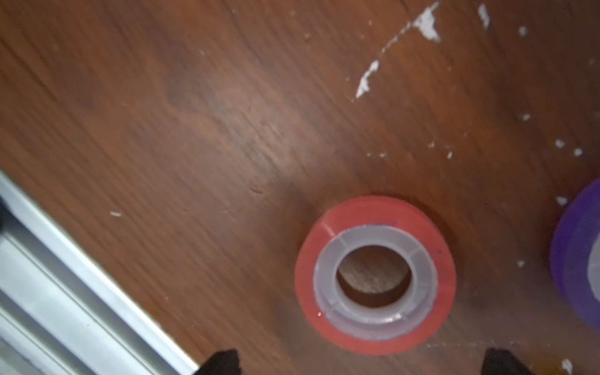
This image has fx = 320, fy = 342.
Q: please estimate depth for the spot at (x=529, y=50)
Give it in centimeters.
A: 8.2 cm from the camera.
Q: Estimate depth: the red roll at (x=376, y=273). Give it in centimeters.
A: Close to 10.6 cm.
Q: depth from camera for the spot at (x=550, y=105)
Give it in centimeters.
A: 8.4 cm, roughly.
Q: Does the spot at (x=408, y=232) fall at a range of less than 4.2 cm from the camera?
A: No
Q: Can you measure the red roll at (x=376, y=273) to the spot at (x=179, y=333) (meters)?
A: 0.077 m or so.
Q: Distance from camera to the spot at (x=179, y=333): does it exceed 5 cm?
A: Yes
